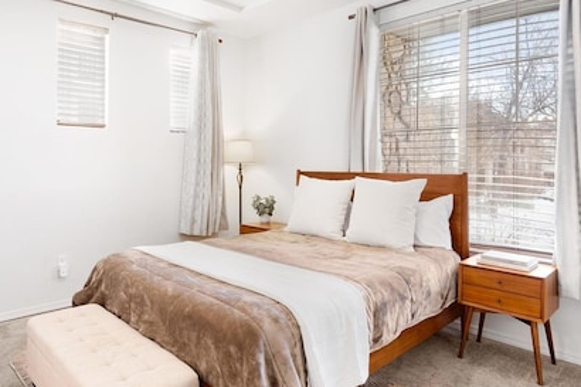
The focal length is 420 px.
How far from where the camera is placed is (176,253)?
257 cm

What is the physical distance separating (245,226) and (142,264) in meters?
1.94

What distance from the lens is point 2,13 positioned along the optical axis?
2999mm

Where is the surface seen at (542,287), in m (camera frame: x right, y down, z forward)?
(1.35, 0.50, 2.43)

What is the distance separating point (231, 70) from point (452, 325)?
11.3ft

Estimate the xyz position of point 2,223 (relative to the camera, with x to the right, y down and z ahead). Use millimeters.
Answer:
(-2259, 231, 3114)

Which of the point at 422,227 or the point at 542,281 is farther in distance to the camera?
the point at 422,227

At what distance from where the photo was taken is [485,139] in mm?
3163

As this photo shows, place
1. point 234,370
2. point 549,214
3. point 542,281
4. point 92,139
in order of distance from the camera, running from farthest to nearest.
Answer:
point 92,139
point 549,214
point 542,281
point 234,370

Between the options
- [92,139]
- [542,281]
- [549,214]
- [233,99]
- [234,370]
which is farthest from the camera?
[233,99]

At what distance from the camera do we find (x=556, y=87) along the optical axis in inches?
112

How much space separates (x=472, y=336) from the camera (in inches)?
125

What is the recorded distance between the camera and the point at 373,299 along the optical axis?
2.08m

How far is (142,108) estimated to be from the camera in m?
3.96

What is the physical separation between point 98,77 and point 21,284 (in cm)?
188

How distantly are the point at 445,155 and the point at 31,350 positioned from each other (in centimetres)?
304

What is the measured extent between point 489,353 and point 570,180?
1.21 meters

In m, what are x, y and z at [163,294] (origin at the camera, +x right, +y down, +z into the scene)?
(-0.60, 0.47, 1.96)

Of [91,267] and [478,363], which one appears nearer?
[478,363]

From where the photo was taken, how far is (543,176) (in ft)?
9.57

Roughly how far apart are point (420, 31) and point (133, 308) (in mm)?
3019

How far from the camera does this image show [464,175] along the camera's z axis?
3039 millimetres

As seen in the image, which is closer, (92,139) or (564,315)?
(564,315)
